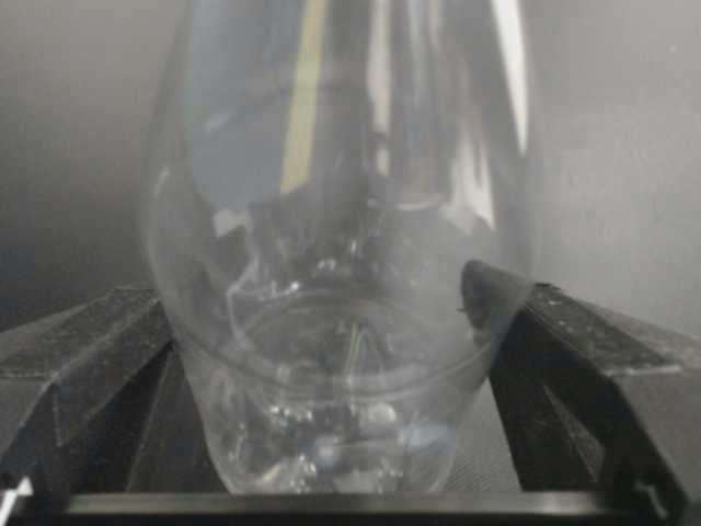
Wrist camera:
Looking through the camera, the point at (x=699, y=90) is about 22.4 cm away.
